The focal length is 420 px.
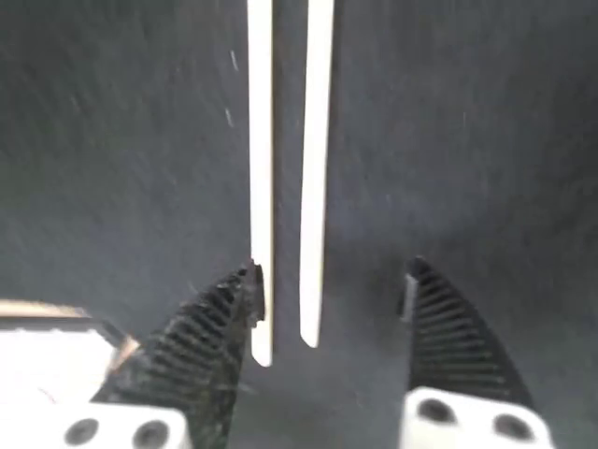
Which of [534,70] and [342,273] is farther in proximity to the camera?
[342,273]

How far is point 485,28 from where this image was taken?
0.11 m

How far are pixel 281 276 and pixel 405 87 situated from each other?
76mm

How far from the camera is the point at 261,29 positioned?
114mm

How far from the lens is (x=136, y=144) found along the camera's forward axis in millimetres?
132

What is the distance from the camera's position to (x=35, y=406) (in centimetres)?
19.0

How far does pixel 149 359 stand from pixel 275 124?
73mm

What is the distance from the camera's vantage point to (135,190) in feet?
0.46

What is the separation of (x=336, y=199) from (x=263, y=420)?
116 millimetres

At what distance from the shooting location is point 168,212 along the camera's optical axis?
5.65 inches

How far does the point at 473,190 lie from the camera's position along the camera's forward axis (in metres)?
0.13

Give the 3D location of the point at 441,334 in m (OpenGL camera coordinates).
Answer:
(0.034, -0.027, -0.099)

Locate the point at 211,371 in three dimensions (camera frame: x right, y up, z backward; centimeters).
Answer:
(-1.8, -3.3, -9.1)

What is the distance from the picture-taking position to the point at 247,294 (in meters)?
0.12

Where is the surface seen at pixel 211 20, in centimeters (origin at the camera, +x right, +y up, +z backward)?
(-2.2, 5.3, -11.4)

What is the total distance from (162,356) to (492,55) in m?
0.11

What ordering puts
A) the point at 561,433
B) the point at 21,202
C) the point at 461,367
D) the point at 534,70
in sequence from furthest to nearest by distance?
the point at 561,433
the point at 21,202
the point at 534,70
the point at 461,367

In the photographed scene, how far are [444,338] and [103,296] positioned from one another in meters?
0.12

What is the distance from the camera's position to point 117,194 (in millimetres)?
141

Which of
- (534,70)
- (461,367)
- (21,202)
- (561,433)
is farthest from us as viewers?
(561,433)

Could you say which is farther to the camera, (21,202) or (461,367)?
(21,202)

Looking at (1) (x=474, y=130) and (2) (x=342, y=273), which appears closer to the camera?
(1) (x=474, y=130)

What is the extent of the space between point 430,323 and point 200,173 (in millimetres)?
82
